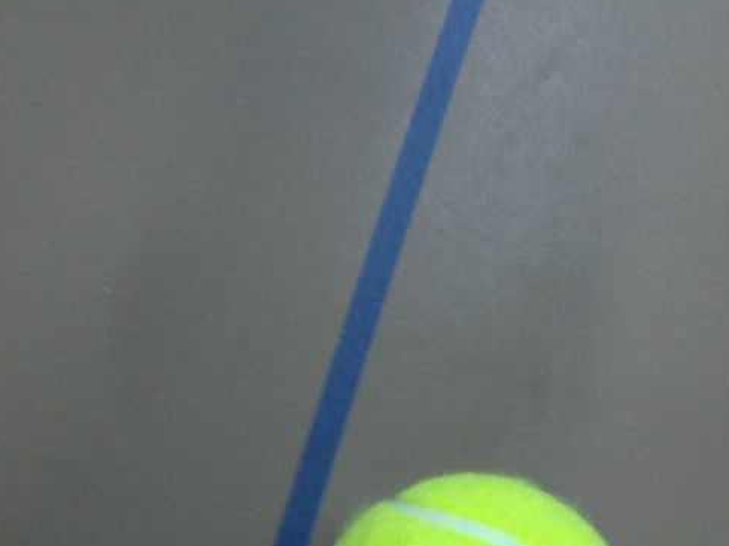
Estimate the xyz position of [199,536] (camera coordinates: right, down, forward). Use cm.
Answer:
(-5.7, 9.2, 24.5)

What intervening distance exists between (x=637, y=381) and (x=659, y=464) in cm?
3.3

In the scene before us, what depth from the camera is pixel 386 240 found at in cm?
27.1

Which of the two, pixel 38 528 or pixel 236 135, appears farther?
pixel 236 135

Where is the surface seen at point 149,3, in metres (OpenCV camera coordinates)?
(-0.087, -0.109, 0.295)

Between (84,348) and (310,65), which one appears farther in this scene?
(310,65)

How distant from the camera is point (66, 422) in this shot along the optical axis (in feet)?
0.835

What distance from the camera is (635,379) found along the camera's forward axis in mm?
264

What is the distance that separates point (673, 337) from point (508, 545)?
16.4 centimetres

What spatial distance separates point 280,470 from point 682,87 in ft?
0.731

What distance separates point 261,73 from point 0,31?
0.106m

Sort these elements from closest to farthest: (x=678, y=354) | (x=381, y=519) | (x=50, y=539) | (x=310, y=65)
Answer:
1. (x=381, y=519)
2. (x=50, y=539)
3. (x=678, y=354)
4. (x=310, y=65)

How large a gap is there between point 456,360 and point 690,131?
5.39 inches

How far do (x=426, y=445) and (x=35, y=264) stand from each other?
0.526ft

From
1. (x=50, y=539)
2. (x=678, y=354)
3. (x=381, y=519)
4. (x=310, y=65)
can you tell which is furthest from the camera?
(x=310, y=65)

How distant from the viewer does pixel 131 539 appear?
24.5cm

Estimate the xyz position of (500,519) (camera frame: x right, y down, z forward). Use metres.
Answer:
(0.028, 0.051, 0.142)

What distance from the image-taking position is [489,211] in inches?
10.78

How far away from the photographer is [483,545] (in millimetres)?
136

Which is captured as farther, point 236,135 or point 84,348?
point 236,135

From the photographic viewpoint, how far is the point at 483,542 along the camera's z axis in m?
0.136

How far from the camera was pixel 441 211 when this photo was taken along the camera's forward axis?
0.273 metres

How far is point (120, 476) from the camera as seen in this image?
0.249 metres
